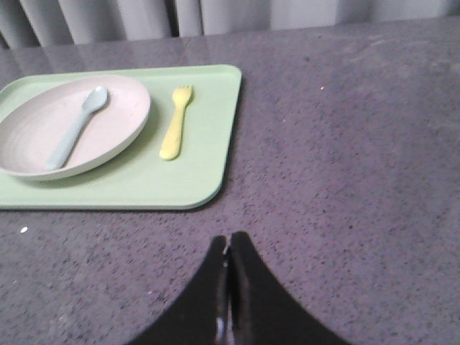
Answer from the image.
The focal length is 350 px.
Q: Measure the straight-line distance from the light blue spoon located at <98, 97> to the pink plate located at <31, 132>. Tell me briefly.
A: They're about 0.098 metres apart.
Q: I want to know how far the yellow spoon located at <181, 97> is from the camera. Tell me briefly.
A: Somewhere near 0.485 metres.
